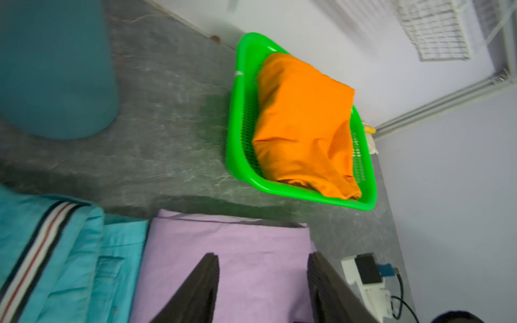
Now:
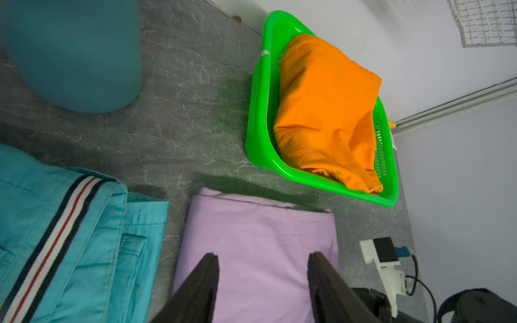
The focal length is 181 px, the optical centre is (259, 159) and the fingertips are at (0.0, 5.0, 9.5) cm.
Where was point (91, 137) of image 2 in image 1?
[67, 162]
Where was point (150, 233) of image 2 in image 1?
[128, 253]
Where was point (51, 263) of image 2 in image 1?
[24, 292]
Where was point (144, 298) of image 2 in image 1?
[121, 320]
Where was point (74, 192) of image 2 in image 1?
[47, 219]
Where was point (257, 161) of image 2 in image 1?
[235, 175]
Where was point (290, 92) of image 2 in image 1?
[266, 107]
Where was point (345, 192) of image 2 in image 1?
[322, 200]
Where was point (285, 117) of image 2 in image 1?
[263, 131]
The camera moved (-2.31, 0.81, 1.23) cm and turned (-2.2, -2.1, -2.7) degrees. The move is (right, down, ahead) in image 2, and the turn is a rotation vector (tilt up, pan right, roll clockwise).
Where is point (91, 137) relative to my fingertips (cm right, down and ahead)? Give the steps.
Match in image 1: (67, 162)
Lens distortion: small
With the camera's turn undone = (67, 162) rotated by (2.2, 2.1, 2.7) degrees = (81, 146)
Disparity in x = 81 - 91 = -10 px
Pixels from centre = 81 - 259 = -178 px
Depth = (focal length * move right - pixels from centre * move ahead) / disparity = (181 * (-2.31) - (-178) * 1.23) / (-10) = (-418.11 - (-218.94)) / (-10) = -199.17 / (-10) = 19.9 cm
Right of the camera: about -18.6 cm
Down from the camera: about -2.3 cm
Offset = (right, down, depth) - fingertips = (-18.6, -2.3, 19.9) - (0.0, 5.0, 9.5) = (-18.6, -7.3, 10.4) cm
Is that point where the fingertips would close? no
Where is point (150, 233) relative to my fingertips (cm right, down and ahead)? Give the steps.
Match in image 1: (128, 253)
Lens distortion: small
With the camera's turn undone = (128, 253) rotated by (2.2, 2.1, 2.7) degrees = (136, 236)
Disparity in x = 136 - 150 = -14 px
Pixels from centre = 136 - 259 = -123 px
Depth = (focal length * move right - pixels from centre * move ahead) / disparity = (181 * (-2.31) - (-123) * 1.23) / (-14) = (-418.11 - (-151.29)) / (-14) = -266.82 / (-14) = 19.1 cm
Right of the camera: about -11.5 cm
Down from the camera: about 7.3 cm
Offset = (right, down, depth) - fingertips = (-11.5, 7.3, 19.1) - (0.0, 5.0, 9.5) = (-11.5, 2.3, 9.6) cm
Is that point where the fingertips would close? no
